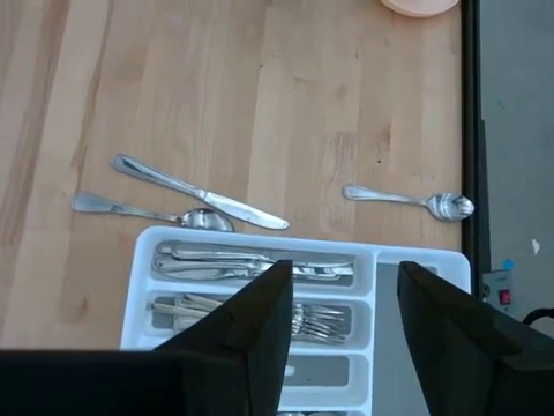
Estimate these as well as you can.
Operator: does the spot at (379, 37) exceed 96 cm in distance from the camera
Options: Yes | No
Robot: No
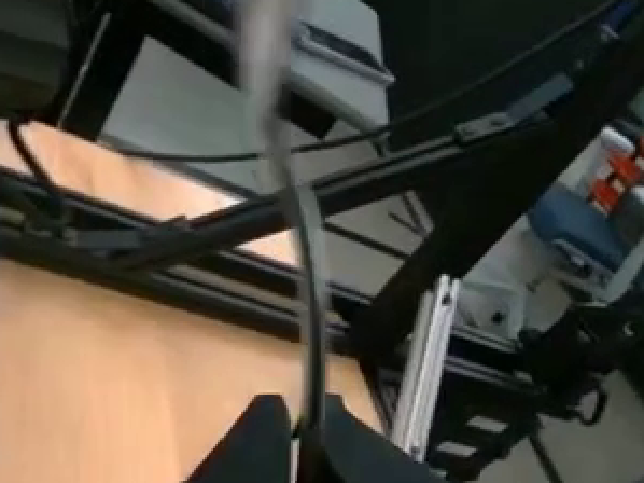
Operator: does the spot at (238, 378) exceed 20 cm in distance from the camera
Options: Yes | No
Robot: Yes
